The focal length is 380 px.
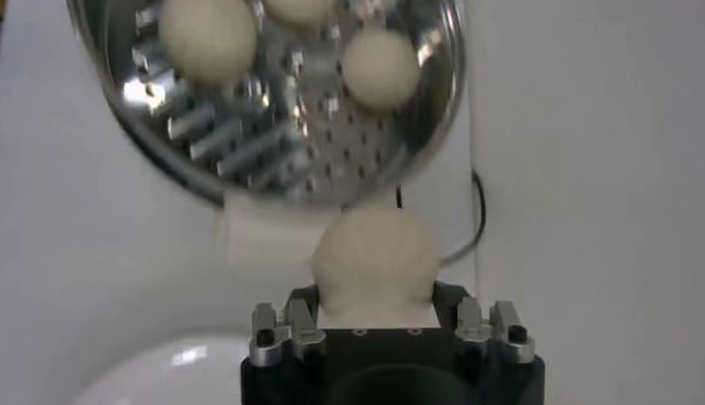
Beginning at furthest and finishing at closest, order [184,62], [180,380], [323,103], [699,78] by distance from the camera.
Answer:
[699,78] > [180,380] > [323,103] > [184,62]

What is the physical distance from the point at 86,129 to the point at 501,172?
22.14 inches

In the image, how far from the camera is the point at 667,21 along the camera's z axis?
0.491 m

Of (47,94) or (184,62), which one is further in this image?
(47,94)

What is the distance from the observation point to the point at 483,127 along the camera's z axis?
60.7cm

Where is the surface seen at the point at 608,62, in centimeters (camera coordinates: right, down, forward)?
(35.6, -19.5, 52.1)

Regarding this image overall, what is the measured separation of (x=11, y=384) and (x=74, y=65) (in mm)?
331

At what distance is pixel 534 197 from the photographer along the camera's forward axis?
58.0 centimetres

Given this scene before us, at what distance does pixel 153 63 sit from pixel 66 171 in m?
0.188

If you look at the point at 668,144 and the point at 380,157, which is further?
the point at 668,144

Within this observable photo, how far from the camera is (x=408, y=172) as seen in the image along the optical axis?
31.7cm

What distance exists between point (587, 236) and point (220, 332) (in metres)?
0.501

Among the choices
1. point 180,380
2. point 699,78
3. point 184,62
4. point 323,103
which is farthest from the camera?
point 699,78

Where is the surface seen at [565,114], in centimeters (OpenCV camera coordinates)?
(31.4, -13.0, 55.6)

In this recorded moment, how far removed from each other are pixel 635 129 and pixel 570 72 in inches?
4.70

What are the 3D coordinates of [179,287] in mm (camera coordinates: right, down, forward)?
(-193, 95, 428)

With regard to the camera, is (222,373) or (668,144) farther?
(668,144)

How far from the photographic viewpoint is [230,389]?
421mm

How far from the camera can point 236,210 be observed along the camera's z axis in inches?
12.99

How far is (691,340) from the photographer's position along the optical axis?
0.435 meters

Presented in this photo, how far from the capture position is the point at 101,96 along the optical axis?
0.434m

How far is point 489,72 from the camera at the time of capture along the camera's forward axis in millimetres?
609

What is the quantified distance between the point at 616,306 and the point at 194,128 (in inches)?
21.50
